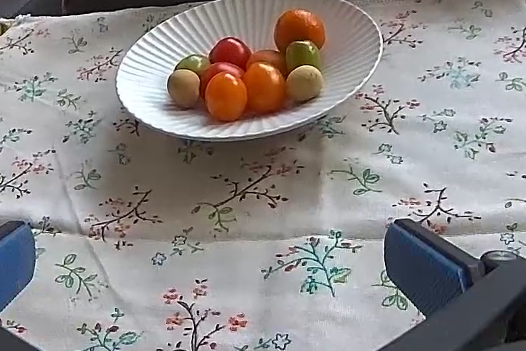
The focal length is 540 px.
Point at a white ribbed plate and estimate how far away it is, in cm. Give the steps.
Pixel: (156, 70)
Edges: (117, 92), (383, 41)
Size in pixels = √((383 − 117)² + (92 − 41)²) = 271 px
Real size ≈ 21.0 cm
Distance = focal length × real size / size in pixels = 540 × 21.0 / 271 = 41.8 cm
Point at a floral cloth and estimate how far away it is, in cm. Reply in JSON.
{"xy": [505, 128], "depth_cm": 34.5}
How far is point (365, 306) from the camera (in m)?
0.263
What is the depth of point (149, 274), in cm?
31.9
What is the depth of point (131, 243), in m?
0.344
